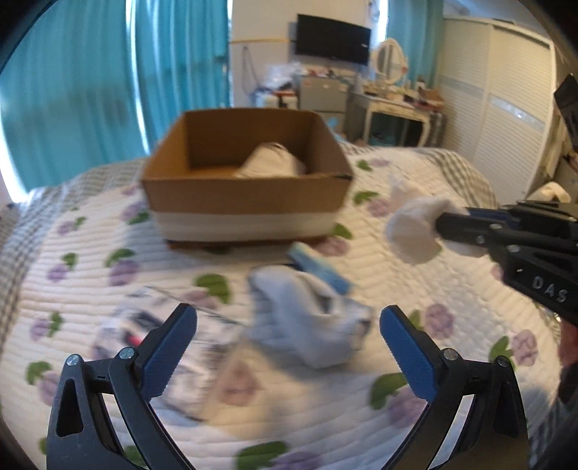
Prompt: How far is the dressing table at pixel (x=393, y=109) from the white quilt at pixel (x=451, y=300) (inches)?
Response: 77.2 in.

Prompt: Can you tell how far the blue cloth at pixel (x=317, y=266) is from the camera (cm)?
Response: 20.9 cm.

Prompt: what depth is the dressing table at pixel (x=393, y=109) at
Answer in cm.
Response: 153.1 cm.

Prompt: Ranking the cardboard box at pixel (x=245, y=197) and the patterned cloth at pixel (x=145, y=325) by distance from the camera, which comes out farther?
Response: The cardboard box.

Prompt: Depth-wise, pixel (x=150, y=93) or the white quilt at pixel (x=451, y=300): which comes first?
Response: The white quilt at pixel (x=451, y=300).

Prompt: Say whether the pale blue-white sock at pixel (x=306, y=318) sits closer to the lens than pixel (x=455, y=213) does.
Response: No.

